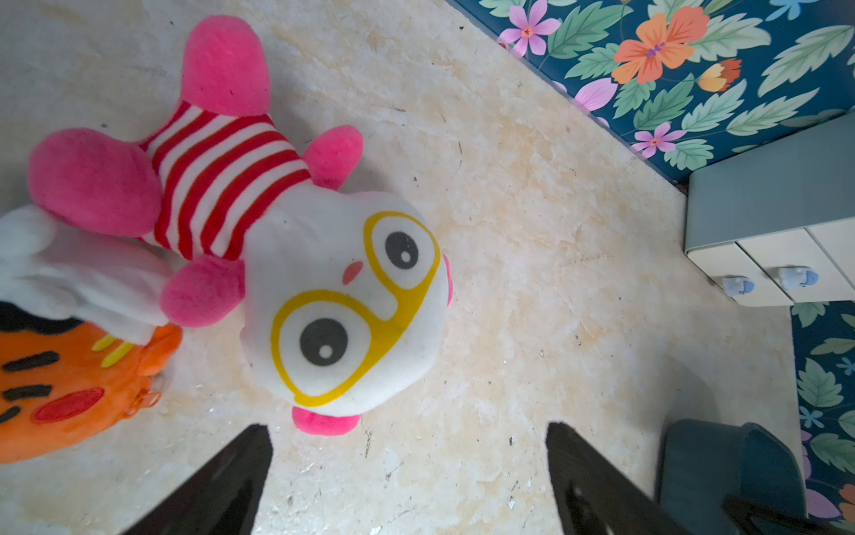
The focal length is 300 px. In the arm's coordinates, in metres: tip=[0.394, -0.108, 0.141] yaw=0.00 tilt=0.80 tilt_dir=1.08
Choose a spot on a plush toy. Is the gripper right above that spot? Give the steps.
Plush toy: pixel (336, 266)
Spot straight below the gripper: (362, 404)
Error right in the image ≈ -0.019 m
Error up in the image ≈ 0.059 m
Image right, in the arm's axes = (cos(yaw), sin(yaw)) = (cos(0.00), sin(0.00)) = (1.000, 0.000)
Image up, in the arm's axes = (-sin(yaw), cos(yaw)) = (0.000, 1.000)
Move = error right × image right + error up × image up = -0.019 × (1.000, 0.000) + 0.059 × (0.000, 1.000) = (-0.019, 0.059) m
Target = tip + move = (0.394, -0.108) + (-0.019, 0.059) = (0.375, -0.049) m
Distance to move = √((-0.019)² + 0.059²) = 0.062 m
Lined up (within 0.02 m)? 0.062 ≥ 0.02, so no
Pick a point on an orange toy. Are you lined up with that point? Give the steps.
Orange toy: pixel (75, 377)
Spot straight below the gripper: (362, 404)
Error right in the image ≈ -0.114 m
Error up in the image ≈ 0.016 m
Image right, in the arm's axes = (cos(yaw), sin(yaw)) = (cos(0.00), sin(0.00)) = (1.000, 0.000)
Image up, in the arm's axes = (-sin(yaw), cos(yaw)) = (0.000, 1.000)
Move = error right × image right + error up × image up = -0.114 × (1.000, 0.000) + 0.016 × (0.000, 1.000) = (-0.114, 0.016) m
Target = tip + move = (0.394, -0.108) + (-0.114, 0.016) = (0.280, -0.092) m
Distance to move = √((-0.114)² + 0.016²) = 0.115 m
Lined up (within 0.02 m)? 0.115 ≥ 0.02, so no
